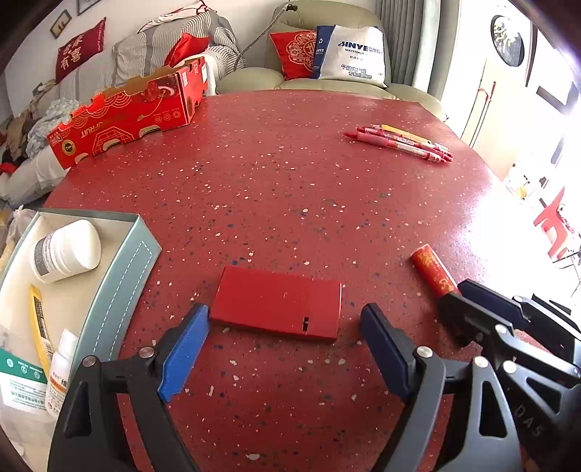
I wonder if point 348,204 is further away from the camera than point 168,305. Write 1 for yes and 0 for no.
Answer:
1
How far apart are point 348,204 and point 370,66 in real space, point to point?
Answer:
The segment joining point 348,204 and point 370,66 has a length of 38.0 inches.
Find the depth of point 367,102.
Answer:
Point 367,102 appears at a camera distance of 13.6 inches.
